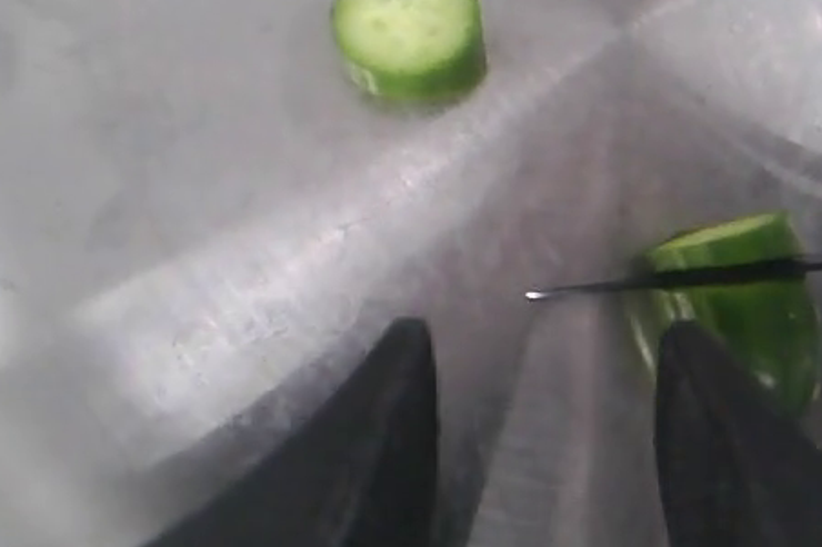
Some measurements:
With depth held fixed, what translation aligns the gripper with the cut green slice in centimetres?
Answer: left by 2.3 cm, up by 3.9 cm
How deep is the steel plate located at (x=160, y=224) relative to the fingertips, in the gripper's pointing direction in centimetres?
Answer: about 2.7 cm
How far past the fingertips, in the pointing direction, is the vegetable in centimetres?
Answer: about 2.2 cm
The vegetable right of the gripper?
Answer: yes
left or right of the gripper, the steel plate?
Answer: left
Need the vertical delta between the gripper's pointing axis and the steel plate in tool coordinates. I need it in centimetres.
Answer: up by 1.1 cm
